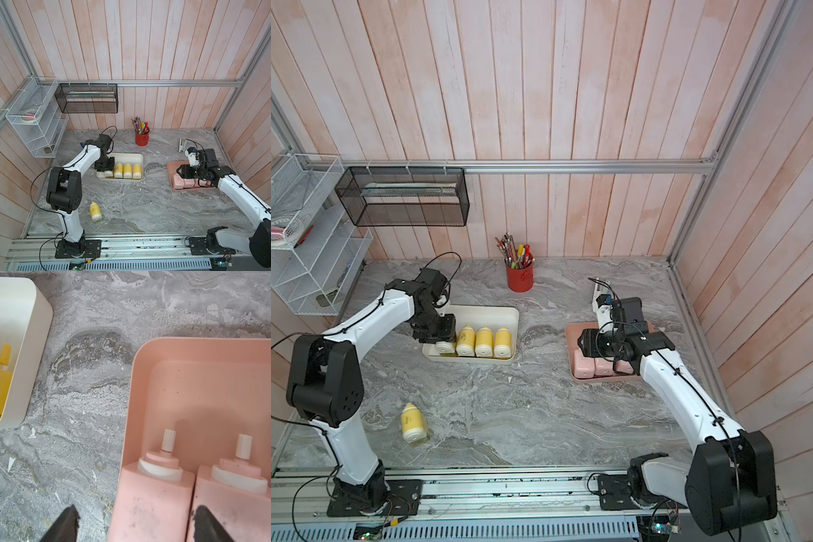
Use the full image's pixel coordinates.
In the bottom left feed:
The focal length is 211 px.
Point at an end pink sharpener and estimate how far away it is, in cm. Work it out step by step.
Location: (151, 524)
Edges: (115, 499), (189, 511)
Size in pixels = √((189 − 115)² + (511 − 499)²) = 75 px
Physical size ≈ 5.2 cm
Depth = focal length × physical size ÷ size in pixels = 211 × 5.2 ÷ 75 = 14.6 cm
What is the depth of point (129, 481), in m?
0.15
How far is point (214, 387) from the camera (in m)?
0.22
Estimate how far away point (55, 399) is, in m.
0.28
